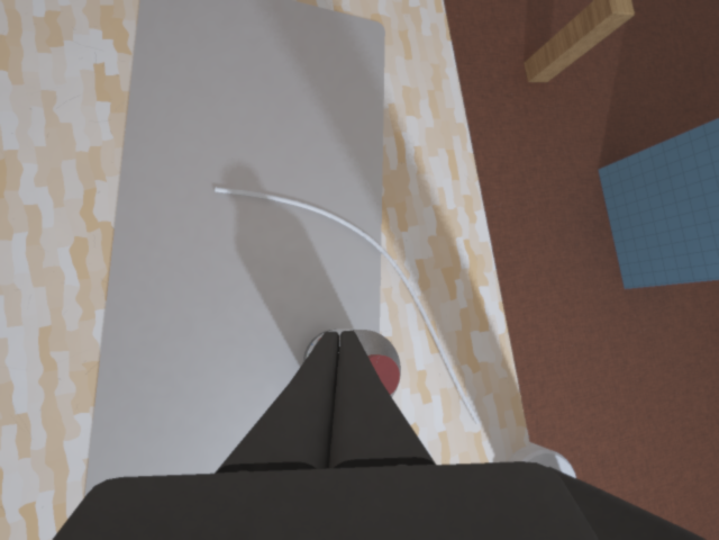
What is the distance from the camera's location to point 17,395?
347 millimetres

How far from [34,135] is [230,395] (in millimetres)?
292

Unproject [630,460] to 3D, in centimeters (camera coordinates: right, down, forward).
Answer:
(100.3, 70.4, 155.6)

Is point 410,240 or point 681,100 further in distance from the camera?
point 681,100

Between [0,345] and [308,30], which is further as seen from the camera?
[308,30]

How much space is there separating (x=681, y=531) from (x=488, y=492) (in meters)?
0.35

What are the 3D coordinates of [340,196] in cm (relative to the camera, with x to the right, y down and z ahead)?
(-2.0, -7.9, 45.2)

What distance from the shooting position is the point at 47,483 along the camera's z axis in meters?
0.34

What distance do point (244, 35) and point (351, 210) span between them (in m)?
0.21

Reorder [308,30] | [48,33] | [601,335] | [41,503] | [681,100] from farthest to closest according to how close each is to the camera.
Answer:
[681,100] > [601,335] > [308,30] > [48,33] > [41,503]

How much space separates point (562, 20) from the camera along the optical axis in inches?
68.60

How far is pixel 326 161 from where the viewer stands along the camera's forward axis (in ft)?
1.48

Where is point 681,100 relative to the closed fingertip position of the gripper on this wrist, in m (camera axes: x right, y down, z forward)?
(1.458, -0.791, 1.717)

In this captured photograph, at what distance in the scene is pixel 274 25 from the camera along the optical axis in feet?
1.49

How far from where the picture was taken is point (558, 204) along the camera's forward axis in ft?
5.29

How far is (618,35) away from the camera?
1.83m

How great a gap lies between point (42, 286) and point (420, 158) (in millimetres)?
394

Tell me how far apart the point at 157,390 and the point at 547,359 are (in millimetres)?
1431

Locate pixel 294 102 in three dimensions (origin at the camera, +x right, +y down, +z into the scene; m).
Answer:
(-0.069, -0.179, 0.450)

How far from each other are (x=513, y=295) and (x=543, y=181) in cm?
46.4

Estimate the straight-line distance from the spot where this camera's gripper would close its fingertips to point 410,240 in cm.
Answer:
30.7

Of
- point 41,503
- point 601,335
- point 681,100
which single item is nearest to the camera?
point 41,503

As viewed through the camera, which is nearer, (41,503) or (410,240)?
(41,503)

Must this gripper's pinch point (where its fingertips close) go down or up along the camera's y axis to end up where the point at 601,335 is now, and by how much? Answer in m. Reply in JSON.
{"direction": "down", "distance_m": 0.219}

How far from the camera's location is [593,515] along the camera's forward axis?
36.7 cm

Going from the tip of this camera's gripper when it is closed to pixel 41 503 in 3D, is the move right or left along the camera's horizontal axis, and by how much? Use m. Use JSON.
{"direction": "left", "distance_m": 0.251}

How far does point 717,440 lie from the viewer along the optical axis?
169.5 cm
